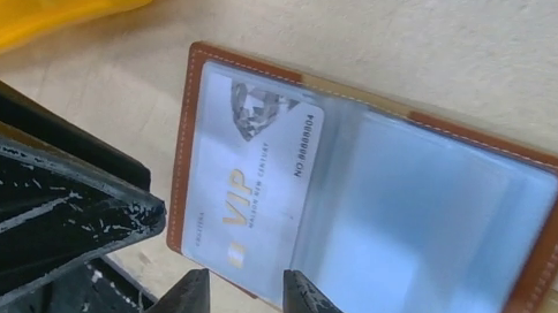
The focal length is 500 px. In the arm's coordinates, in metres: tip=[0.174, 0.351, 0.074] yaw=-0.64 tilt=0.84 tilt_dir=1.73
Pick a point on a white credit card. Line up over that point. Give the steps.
White credit card: pixel (259, 126)
Where the gripper would land: (335, 235)
Gap right in the image ≈ -0.034 m
Gap up in the image ≈ 0.039 m
Image right, in the arm's axes = (cos(yaw), sin(yaw)) = (cos(-0.64), sin(-0.64)) = (0.802, -0.597)
Image up, in the arm's axes = (-sin(yaw), cos(yaw)) = (0.597, 0.802)
Move = gap right × image right + gap up × image up = -0.034 × (0.802, -0.597) + 0.039 × (0.597, 0.802) = (-0.004, 0.052) m
Target = tip + move = (0.174, 0.351) + (-0.004, 0.052) = (0.170, 0.403) m
Distance to move = √((-0.004)² + 0.052²) = 0.052 m
Lined up already (within 0.02 m)? 0.052 ≥ 0.02, so no
